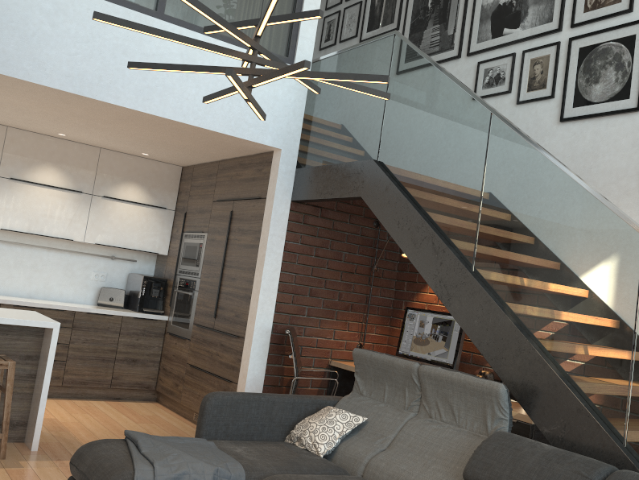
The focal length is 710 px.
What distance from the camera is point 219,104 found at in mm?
5478

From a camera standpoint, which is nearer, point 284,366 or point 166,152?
point 284,366

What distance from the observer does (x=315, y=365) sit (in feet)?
19.7

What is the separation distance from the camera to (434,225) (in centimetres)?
440

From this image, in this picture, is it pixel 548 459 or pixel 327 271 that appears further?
pixel 327 271

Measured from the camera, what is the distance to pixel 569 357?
344 centimetres

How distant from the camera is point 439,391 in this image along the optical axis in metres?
3.90

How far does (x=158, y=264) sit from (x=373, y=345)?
2.64m

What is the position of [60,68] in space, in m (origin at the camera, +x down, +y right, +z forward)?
(-1.16, -1.75, 4.84)

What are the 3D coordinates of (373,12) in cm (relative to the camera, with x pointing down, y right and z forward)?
(-239, 56, 743)

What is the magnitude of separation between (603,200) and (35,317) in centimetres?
377

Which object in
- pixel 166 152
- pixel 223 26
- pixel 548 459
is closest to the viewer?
pixel 223 26

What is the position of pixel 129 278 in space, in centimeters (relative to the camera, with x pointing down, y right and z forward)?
(40, -198, 750)

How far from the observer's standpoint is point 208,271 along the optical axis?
658 centimetres

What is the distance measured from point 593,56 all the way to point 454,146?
1463 mm

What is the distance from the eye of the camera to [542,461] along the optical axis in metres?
3.11

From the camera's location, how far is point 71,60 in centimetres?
488

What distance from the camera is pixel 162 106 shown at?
17.2 feet

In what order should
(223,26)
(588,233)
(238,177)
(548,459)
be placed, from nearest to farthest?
1. (223,26)
2. (548,459)
3. (588,233)
4. (238,177)

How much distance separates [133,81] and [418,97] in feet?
6.68

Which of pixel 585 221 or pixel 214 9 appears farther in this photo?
pixel 214 9

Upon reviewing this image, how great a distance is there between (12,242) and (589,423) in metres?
5.60

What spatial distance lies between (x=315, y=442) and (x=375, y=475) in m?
0.46
